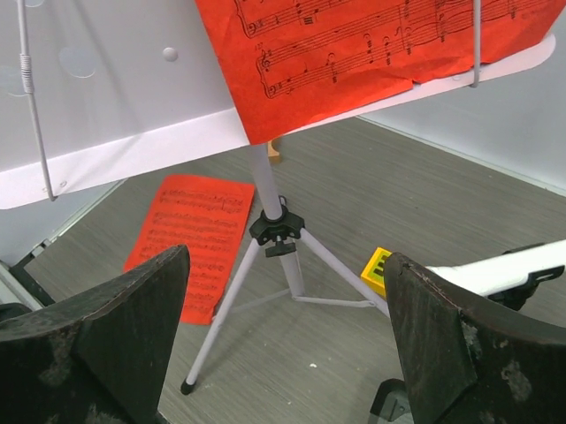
- distance camera the point at [72, 41]
Give it in m.
- 0.219m
- Which sits in front relative to the camera, the point at [478, 50] or the point at [45, 379]?
- The point at [45, 379]
- The point at [376, 190] is it farther from camera than the point at [13, 19]? Write 1 for yes and 0 for no.
- 1
- If you measured straight from the point at [478, 50] to the point at [45, 379] with a ruler, what would you get (m)?
- 0.237m
- How far into the scene is the point at [387, 235], counting from the camera (m)?
- 0.694m
